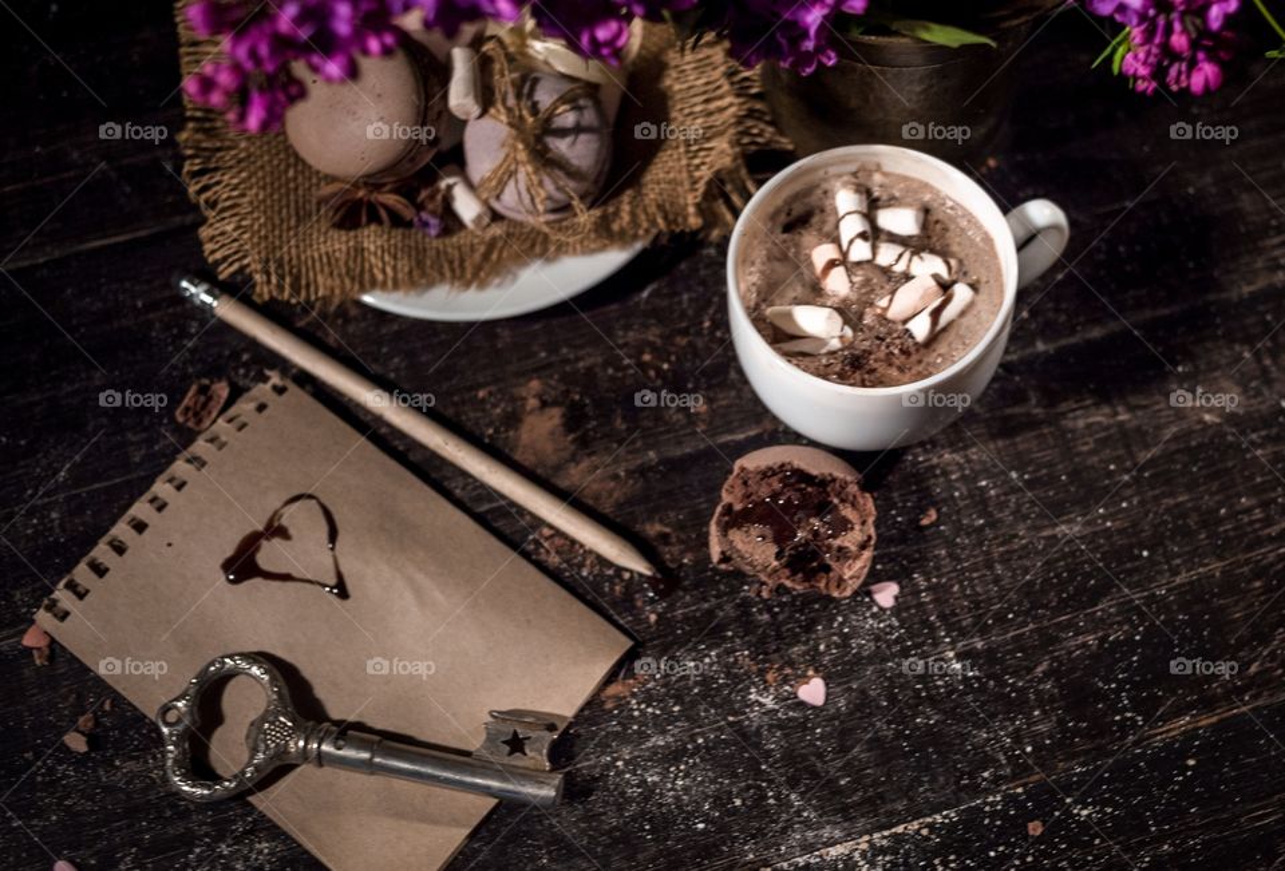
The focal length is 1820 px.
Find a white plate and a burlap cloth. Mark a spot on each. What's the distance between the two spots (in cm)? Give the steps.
White plate: at (509, 291), depth ≈ 62.2 cm
Burlap cloth: at (407, 257), depth ≈ 62.4 cm
Offset in the image plane ≈ 3.7 cm
Depth offset = 62.4 - 62.2 = 0.2 cm
Total distance = √(offset in the image plane² + depth offset²) = √(3.7² + 0.2²) = 3.7 cm
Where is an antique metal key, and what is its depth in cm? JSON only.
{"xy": [358, 749], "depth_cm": 59.1}
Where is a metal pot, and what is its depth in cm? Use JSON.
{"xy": [901, 95], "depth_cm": 57.4}
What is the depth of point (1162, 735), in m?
0.609
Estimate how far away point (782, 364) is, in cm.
55.7
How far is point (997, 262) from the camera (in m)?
0.575
